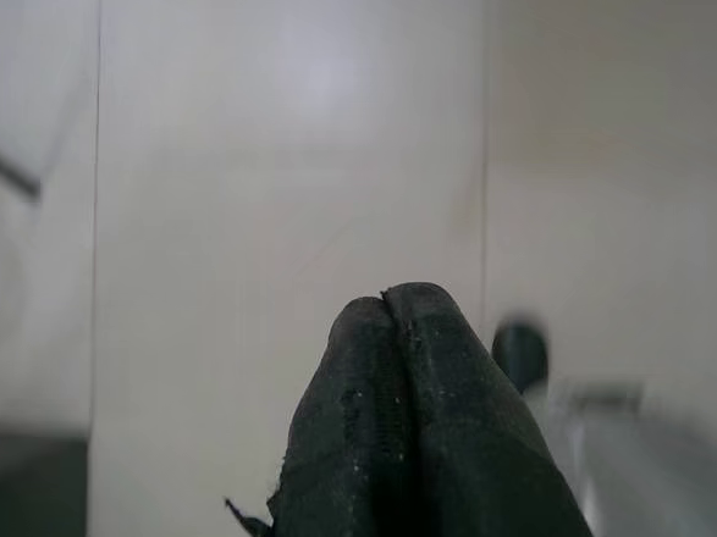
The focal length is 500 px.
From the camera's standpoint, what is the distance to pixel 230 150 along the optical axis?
681mm

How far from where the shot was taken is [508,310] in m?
0.623

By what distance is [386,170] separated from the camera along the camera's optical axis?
642 millimetres

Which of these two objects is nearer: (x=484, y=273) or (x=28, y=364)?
(x=484, y=273)

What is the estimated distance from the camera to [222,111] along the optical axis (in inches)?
26.82

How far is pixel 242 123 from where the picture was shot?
0.675m

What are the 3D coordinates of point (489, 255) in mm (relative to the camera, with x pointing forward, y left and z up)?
(627, -163, 16)

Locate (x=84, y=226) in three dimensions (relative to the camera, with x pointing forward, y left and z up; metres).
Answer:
(0.739, 0.413, 0.064)

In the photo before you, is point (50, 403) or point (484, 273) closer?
point (484, 273)

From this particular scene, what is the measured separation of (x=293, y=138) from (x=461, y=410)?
637 mm

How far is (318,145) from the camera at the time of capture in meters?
0.655

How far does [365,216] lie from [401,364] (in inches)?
22.89

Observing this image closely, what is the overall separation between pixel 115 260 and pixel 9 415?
0.349 m

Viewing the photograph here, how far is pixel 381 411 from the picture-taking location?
63mm

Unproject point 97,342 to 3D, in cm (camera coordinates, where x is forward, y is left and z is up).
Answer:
(76.2, 40.5, -11.4)

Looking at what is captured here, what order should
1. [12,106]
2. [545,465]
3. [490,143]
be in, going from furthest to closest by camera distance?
1. [12,106]
2. [490,143]
3. [545,465]

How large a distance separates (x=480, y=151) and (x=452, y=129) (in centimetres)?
4.6

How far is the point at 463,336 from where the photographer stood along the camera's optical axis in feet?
0.244

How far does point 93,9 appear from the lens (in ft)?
2.427

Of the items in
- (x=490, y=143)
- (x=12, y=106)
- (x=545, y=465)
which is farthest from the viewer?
(x=12, y=106)

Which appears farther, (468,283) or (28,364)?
(28,364)

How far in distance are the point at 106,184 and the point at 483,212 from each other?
542 millimetres
